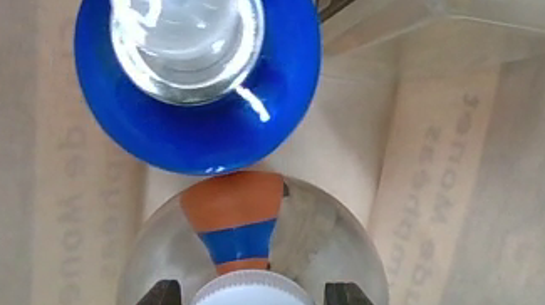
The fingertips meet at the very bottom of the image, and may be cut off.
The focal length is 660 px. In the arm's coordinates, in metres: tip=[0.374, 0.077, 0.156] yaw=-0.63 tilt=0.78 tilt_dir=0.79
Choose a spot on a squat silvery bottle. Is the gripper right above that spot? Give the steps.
Squat silvery bottle: at (247, 245)
Where the gripper would land: (256, 291)
Offset right in the picture ≈ 0.001 m
Offset up in the picture ≈ 0.008 m
Picture right, in the arm's axes = (cos(yaw), sin(yaw)) = (cos(-0.63), sin(-0.63)) = (0.808, -0.589)
Picture up, in the arm's axes = (-sin(yaw), cos(yaw)) = (0.589, 0.808)
Move = offset right × picture right + offset up × picture up = 0.001 × (0.808, -0.589) + 0.008 × (0.589, 0.808) = (0.006, 0.006) m
New position = tip + move = (0.374, 0.077) + (0.006, 0.006) = (0.380, 0.083) m
Length of the move = √(0.006² + 0.006²) = 0.008 m
Lined up (within 0.02 m)? 0.008 < 0.02, so yes
